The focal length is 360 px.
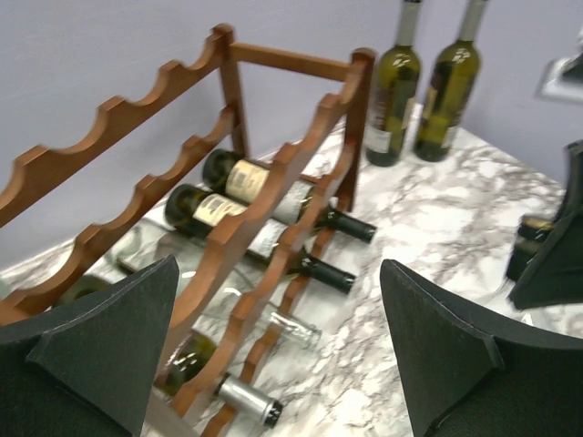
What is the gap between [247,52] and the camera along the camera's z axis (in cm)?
49.2

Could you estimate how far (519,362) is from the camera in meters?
0.059

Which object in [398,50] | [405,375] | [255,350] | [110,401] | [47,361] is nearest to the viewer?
[47,361]

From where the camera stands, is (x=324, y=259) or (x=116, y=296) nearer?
(x=116, y=296)

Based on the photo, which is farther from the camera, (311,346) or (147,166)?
(147,166)

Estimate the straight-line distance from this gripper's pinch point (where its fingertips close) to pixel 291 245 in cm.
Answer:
23.4

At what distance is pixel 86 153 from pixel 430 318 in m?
0.363

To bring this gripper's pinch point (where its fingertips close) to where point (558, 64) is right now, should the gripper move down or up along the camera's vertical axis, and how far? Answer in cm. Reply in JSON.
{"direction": "up", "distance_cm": 12.3}

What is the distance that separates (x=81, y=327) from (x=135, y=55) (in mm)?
503

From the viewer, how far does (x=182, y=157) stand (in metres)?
0.504

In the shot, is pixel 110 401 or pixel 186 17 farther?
pixel 186 17

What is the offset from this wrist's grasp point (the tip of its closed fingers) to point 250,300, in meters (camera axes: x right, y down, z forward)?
(-0.035, 0.055, 0.190)

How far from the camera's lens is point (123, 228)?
1.421ft

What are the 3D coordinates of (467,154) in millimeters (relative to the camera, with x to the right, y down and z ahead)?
(351, -139, 719)

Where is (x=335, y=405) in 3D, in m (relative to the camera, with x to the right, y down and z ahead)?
(0.048, 0.213, 0.414)

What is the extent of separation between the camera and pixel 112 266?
0.467m

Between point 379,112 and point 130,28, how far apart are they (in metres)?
0.397

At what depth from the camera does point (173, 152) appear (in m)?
0.612

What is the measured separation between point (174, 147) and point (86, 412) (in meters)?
0.574

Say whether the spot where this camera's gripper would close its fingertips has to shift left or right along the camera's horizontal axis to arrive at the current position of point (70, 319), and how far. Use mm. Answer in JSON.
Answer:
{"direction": "left", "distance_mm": 47}

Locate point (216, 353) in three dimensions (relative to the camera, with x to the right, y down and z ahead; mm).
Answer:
(-71, 119, 323)

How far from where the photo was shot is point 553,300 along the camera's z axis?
25.5 cm

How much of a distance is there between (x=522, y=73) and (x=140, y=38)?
2.211 ft

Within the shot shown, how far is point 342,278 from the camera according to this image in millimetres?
482

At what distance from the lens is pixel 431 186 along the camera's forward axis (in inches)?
25.93

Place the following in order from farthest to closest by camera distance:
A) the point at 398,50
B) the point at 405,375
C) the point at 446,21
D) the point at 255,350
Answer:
1. the point at 446,21
2. the point at 398,50
3. the point at 255,350
4. the point at 405,375

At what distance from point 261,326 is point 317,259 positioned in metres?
0.122
